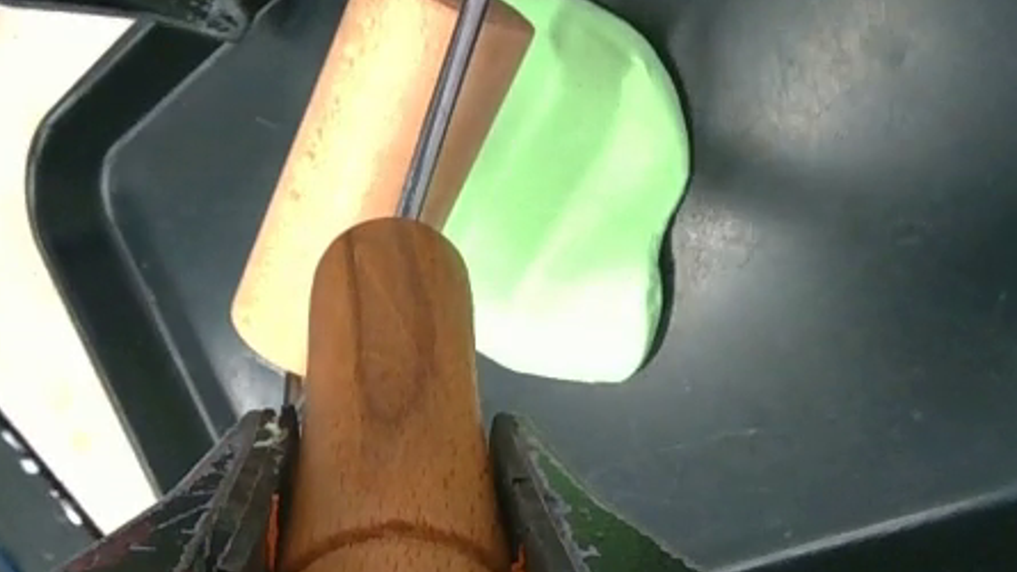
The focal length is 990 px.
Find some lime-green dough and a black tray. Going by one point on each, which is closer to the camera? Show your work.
Lime-green dough: at (558, 223), depth ≈ 27.1 cm
Black tray: at (1009, 390), depth ≈ 22.2 cm
Compare the depths: 22.2 < 27.1
Closer: black tray
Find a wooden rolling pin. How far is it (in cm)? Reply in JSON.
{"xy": [337, 193], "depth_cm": 21.4}
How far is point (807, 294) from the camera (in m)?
0.244
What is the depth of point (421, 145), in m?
0.188
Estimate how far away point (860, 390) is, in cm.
24.1
